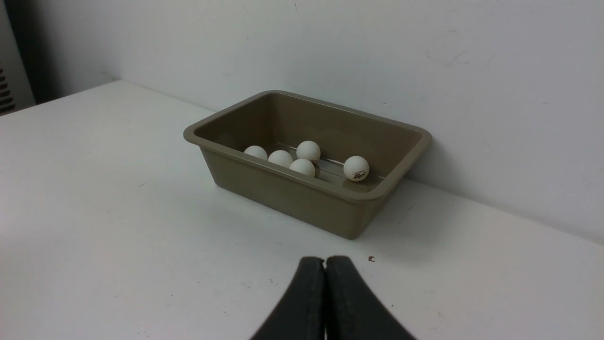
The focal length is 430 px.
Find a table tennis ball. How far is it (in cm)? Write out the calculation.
Location: (355, 164)
Endpoints: (350, 157), (362, 180)
Apparent size = √((362 − 350)² + (180 − 157)²) = 26 px
True size ≈ 4.0 cm
Distance from the camera = focal length × true size / apparent size = 430 × 4.0 / 26 = 66.2 cm
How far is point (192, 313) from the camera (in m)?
0.459
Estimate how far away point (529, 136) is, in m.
0.573
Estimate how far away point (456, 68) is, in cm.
58.0
